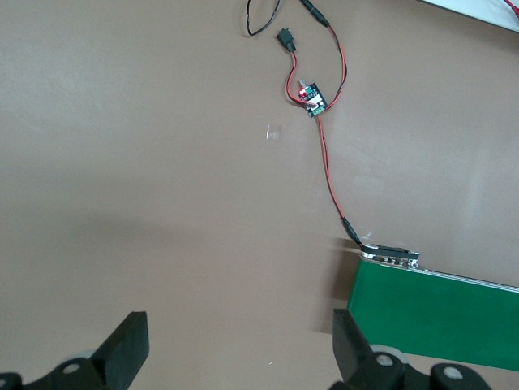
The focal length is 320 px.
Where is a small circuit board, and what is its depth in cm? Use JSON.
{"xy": [309, 93], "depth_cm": 54.3}
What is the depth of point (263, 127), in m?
0.549
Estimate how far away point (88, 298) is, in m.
0.556
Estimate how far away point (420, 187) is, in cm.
59.0
